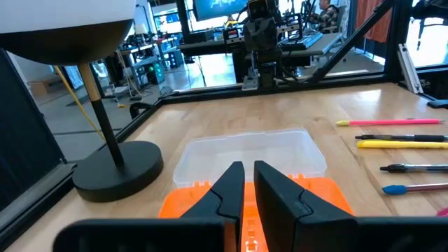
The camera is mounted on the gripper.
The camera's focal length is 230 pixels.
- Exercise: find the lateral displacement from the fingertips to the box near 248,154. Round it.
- Right 3 centimeters
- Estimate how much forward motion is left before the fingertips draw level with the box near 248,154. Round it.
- Approx. 27 centimeters
